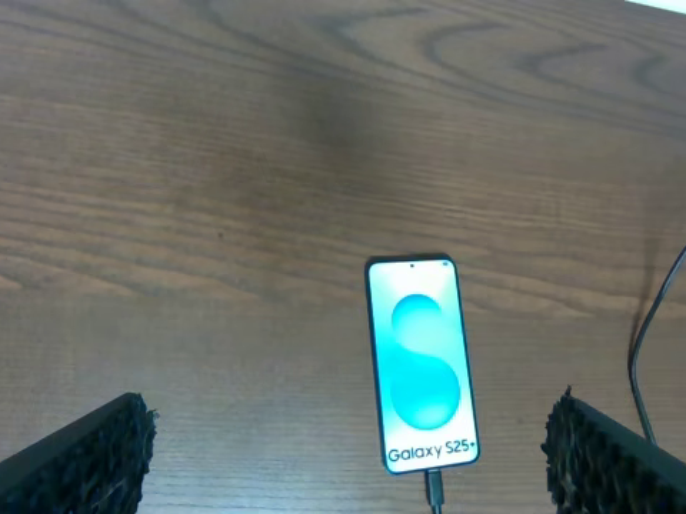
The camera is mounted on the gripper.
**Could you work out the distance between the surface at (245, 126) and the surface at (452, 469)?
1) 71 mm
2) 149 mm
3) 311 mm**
3

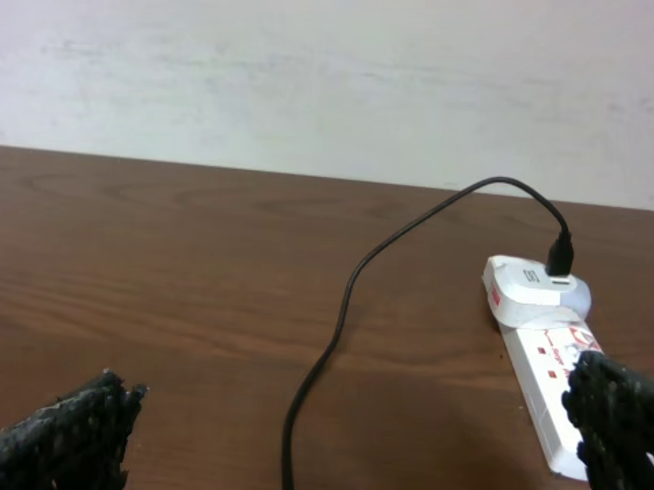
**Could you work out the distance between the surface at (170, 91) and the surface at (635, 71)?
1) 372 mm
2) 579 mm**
2

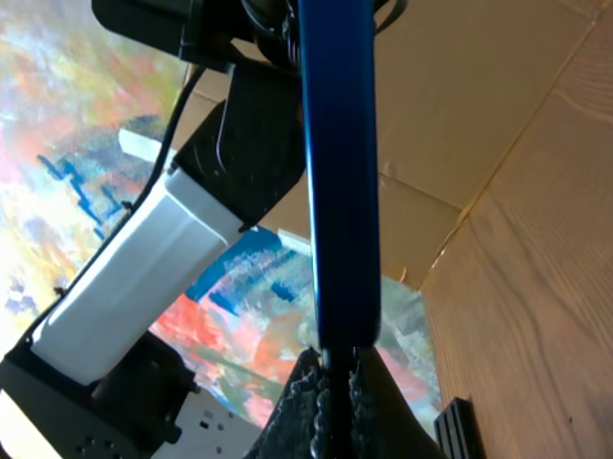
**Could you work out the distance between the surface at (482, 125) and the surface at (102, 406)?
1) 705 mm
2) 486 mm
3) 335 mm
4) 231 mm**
1

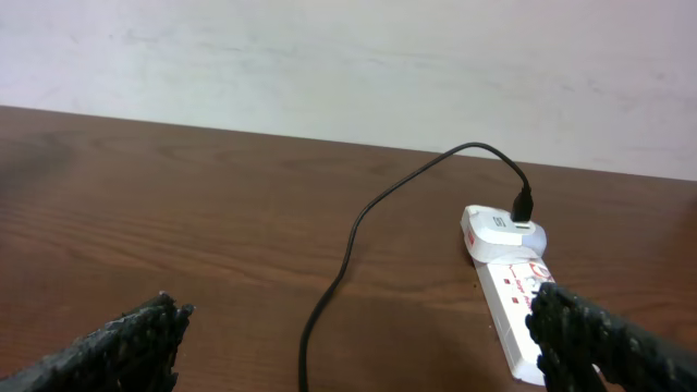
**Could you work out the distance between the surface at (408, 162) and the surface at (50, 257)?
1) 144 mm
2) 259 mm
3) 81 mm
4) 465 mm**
4

